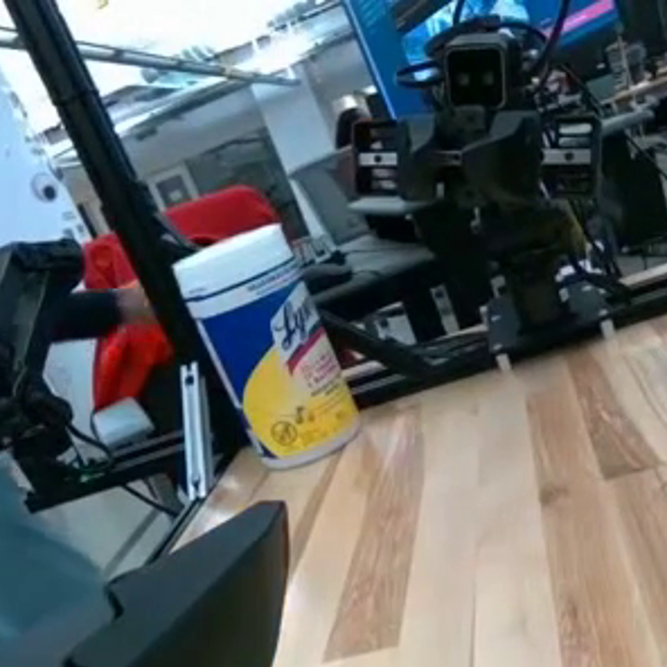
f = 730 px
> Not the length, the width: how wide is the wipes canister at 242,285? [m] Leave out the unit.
0.103
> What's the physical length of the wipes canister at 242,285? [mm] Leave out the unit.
213
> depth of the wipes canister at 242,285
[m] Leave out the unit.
0.636
